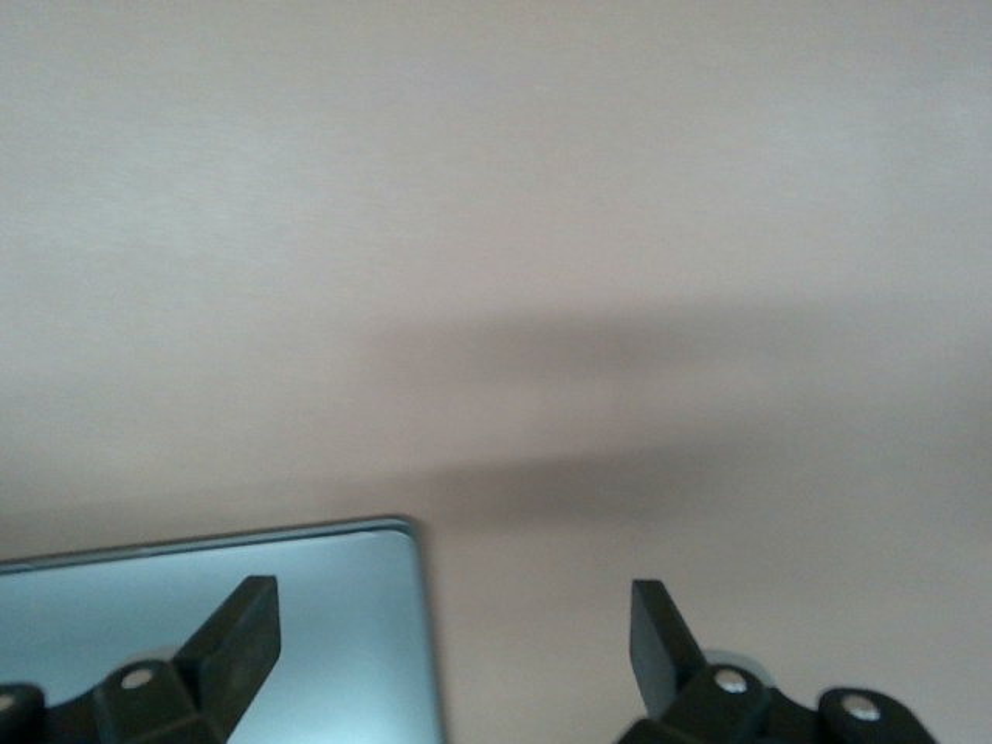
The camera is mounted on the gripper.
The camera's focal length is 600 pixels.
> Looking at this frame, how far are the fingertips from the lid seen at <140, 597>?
The lid seen at <140, 597> is 0.203 m away.
